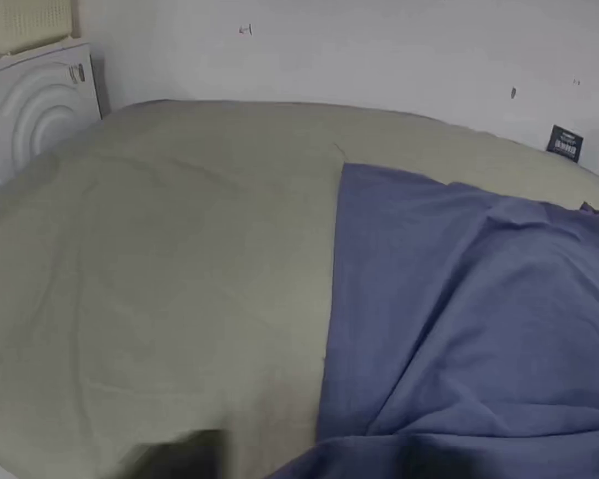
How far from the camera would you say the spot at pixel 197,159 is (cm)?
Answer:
Somewhere near 53.5 cm.
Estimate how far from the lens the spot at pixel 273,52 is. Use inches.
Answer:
Depth: 40.1 in.
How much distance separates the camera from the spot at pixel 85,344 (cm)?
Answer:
I'd say 22.3 cm.
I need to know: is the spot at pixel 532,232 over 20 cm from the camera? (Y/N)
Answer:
Y
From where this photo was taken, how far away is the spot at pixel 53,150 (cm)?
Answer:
Its depth is about 70.8 cm.
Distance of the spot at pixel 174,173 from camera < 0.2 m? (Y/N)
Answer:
N
